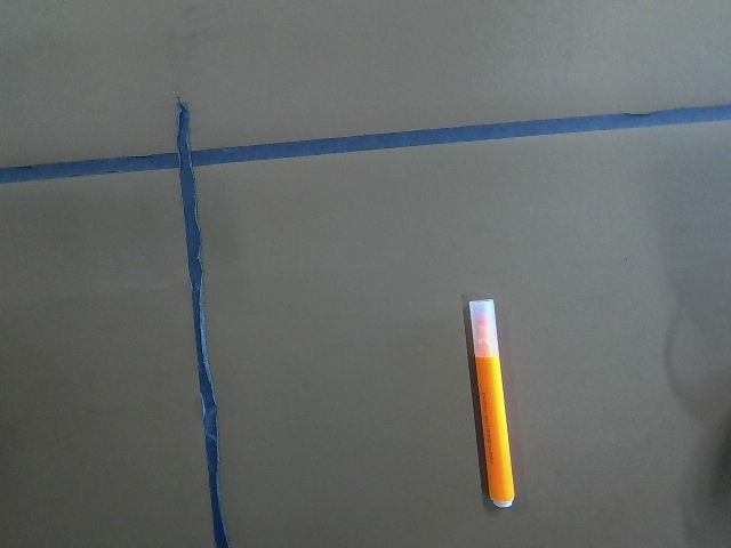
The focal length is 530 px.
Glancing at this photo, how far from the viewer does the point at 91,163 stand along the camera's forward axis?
34.3 cm

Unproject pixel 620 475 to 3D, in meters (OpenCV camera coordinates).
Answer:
(0.169, 0.132, 0.353)

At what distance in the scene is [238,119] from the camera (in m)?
0.35

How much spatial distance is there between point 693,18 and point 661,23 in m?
0.02

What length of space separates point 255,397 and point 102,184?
0.559 feet

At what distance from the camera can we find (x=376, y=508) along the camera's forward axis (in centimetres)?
34.8

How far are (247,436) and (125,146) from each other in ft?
0.67

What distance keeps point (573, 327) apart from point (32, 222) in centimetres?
36.0

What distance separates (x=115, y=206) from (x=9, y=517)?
21.4cm

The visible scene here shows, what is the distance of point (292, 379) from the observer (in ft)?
1.14

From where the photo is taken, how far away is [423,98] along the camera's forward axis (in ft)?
1.14

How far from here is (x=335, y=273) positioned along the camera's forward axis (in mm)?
348

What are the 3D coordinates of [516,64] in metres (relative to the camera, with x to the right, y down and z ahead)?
(0.099, -0.140, 0.350)

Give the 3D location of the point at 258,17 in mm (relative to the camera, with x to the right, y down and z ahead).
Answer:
(-70, -169, 345)

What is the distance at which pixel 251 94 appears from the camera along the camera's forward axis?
34.6 cm

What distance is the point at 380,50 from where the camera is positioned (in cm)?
34.8

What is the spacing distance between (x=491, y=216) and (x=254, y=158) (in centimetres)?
16.0

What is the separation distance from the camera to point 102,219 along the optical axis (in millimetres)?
344
